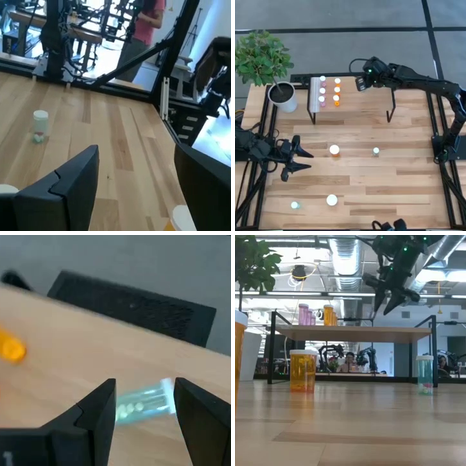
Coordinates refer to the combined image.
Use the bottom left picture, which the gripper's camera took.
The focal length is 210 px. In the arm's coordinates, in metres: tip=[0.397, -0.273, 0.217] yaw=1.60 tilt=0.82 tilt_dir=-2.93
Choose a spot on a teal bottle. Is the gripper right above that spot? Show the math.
Teal bottle: pixel (143, 403)
Where the gripper would land: (154, 409)
Offset right in the picture ≈ -0.009 m
Offset up in the picture ≈ 0.005 m
Picture right, in the arm's axes = (cos(yaw), sin(yaw)) = (cos(1.60), sin(1.60)) = (-0.029, 1.000)
Picture up, in the arm's axes = (-sin(yaw), cos(yaw)) = (-1.000, -0.029)
Move = offset right * picture right + offset up * picture up = -0.009 * (-0.029, 1.000) + 0.005 * (-1.000, -0.029) = (-0.005, -0.009) m
Target = tip + move = (0.397, -0.273) + (-0.005, -0.009) = (0.392, -0.282) m
Length of the move = sqrt((-0.005)^2 + (-0.009)^2) = 0.010 m
Lined up (within 0.02 m)? 0.010 < 0.02, so yes
